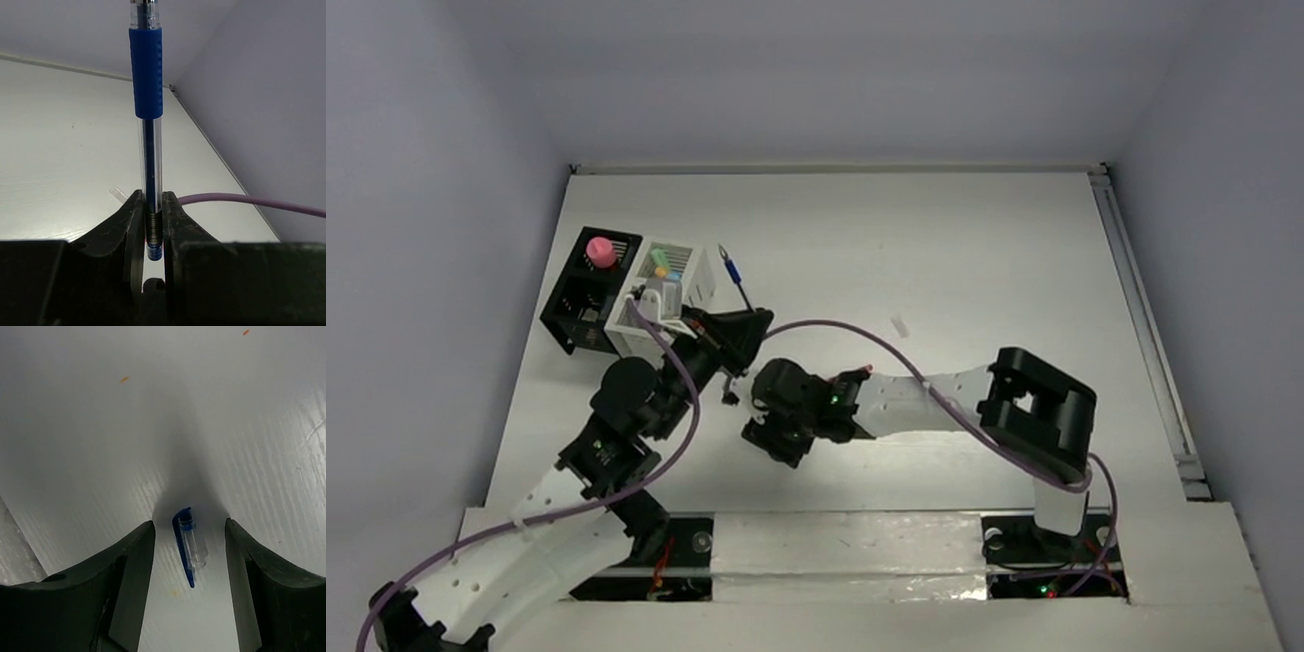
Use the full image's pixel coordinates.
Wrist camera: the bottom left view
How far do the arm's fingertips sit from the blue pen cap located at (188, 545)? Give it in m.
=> ~0.013 m
